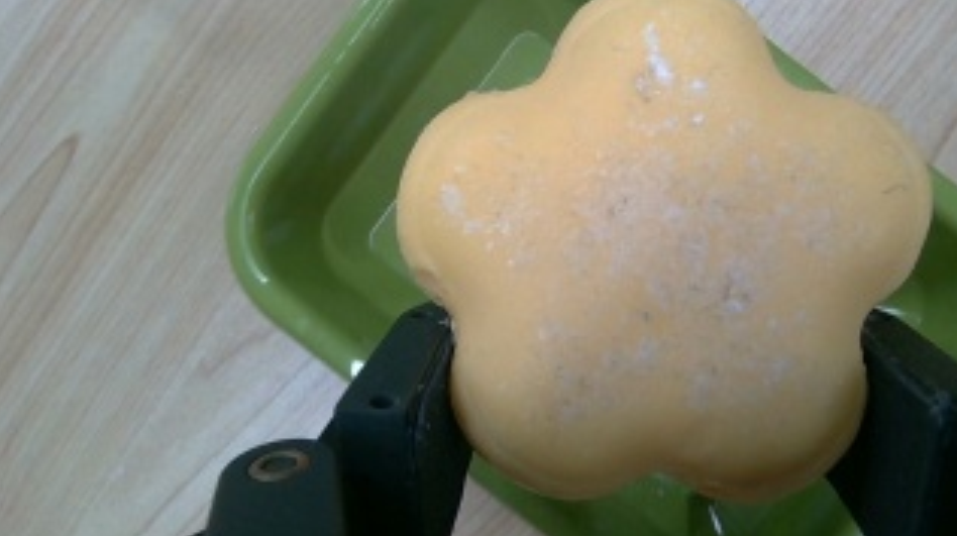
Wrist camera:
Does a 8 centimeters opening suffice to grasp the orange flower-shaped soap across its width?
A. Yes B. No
A
